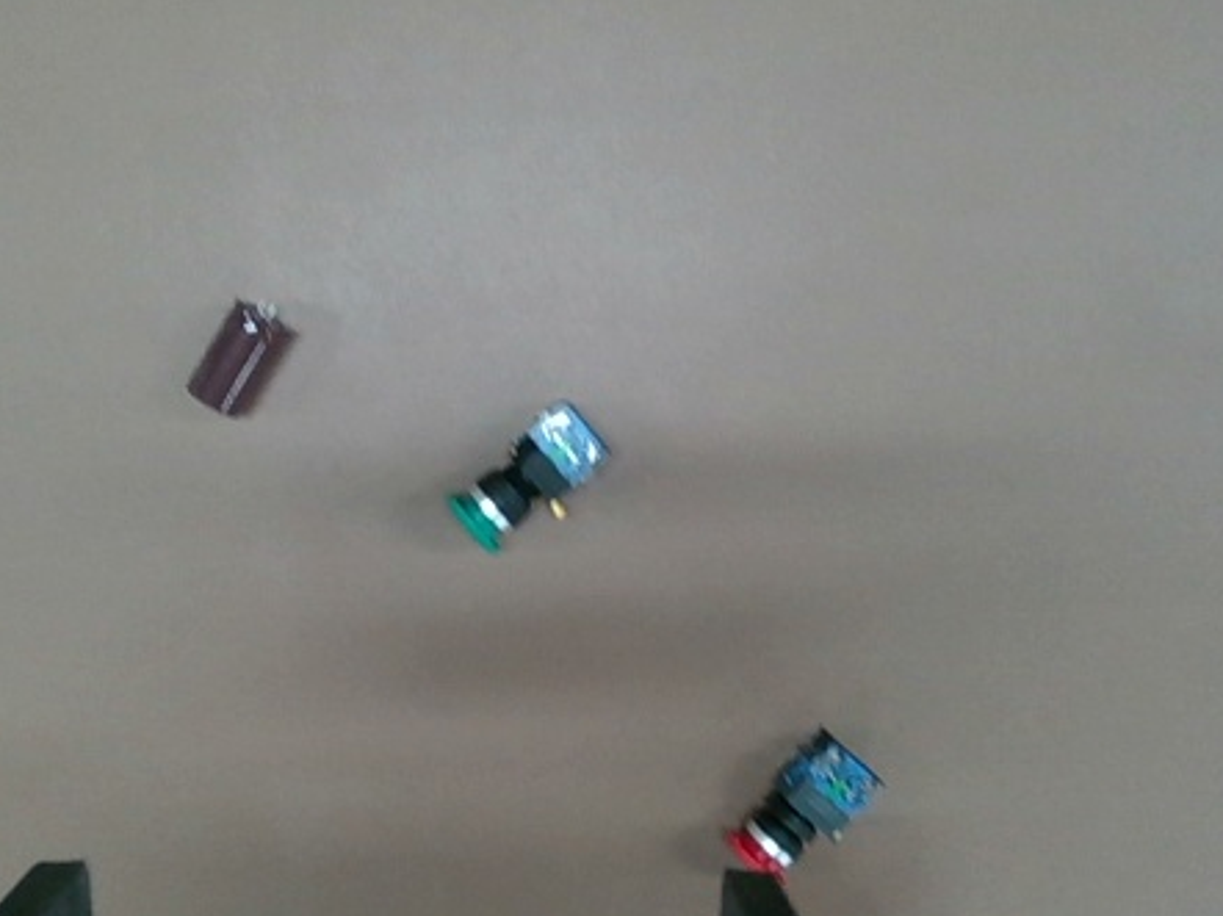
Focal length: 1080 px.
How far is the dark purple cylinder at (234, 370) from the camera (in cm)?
51.7
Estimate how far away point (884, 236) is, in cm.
51.9
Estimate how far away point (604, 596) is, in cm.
55.0
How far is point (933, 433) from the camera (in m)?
0.533
